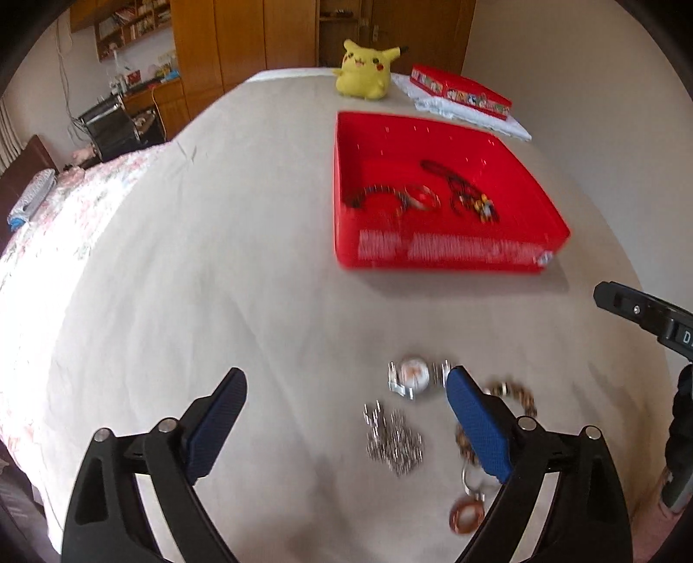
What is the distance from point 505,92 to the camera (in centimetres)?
120.8

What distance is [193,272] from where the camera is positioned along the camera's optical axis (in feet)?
0.760

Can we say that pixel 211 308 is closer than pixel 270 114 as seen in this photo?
Yes

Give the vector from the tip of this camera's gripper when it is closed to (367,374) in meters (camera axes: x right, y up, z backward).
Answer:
(0.016, -0.026, -0.062)

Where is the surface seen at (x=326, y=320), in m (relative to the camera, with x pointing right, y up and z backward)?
(-0.016, -0.021, -0.214)

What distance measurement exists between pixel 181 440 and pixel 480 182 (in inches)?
17.56

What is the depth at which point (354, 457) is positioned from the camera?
0.159 m

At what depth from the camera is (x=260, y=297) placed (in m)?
0.222

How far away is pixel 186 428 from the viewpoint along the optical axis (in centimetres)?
6.6

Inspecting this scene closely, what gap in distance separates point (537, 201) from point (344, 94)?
1.705 feet

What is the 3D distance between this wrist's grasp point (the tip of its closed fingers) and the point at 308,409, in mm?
71

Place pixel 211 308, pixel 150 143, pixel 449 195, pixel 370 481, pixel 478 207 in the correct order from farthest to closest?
pixel 150 143, pixel 449 195, pixel 478 207, pixel 211 308, pixel 370 481

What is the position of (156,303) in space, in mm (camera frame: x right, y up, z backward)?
(-185, -9, -211)

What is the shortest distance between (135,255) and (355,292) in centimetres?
26.4

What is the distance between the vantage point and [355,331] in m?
0.211

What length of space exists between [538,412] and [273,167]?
0.420 m

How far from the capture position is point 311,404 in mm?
178

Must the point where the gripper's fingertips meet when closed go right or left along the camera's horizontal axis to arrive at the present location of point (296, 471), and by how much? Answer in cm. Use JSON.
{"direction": "left", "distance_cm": 3.4}

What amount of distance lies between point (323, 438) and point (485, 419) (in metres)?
0.126

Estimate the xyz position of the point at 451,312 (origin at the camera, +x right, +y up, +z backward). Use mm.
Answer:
(94, -16, -225)

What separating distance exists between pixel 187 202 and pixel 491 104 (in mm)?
767

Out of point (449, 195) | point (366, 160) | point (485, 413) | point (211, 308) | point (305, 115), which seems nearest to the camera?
point (485, 413)

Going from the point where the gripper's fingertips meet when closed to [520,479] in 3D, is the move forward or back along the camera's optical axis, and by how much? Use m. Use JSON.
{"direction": "back", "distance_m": 0.087}

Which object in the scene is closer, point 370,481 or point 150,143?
point 370,481

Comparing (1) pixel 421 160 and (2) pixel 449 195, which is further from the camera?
(1) pixel 421 160

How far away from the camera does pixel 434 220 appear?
19.1 cm

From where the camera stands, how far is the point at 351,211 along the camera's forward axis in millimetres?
187
